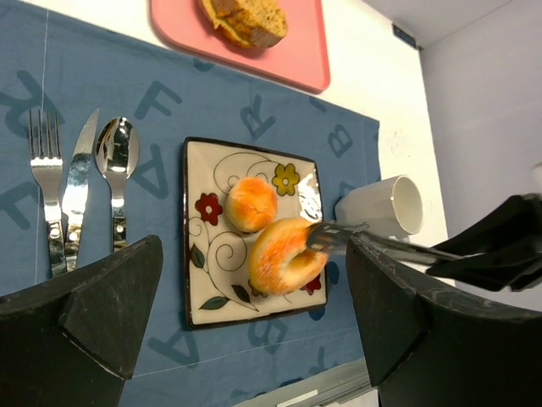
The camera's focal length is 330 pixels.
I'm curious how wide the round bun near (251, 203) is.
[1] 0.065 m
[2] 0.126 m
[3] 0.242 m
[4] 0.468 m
1
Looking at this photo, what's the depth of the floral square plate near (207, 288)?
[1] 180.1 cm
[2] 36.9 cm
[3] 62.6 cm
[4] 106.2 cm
2
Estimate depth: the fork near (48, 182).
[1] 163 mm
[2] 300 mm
2
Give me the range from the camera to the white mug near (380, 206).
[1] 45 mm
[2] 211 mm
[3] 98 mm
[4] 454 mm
4
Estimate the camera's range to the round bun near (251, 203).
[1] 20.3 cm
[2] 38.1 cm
2
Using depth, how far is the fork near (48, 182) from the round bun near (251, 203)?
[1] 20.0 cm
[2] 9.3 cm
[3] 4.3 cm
1
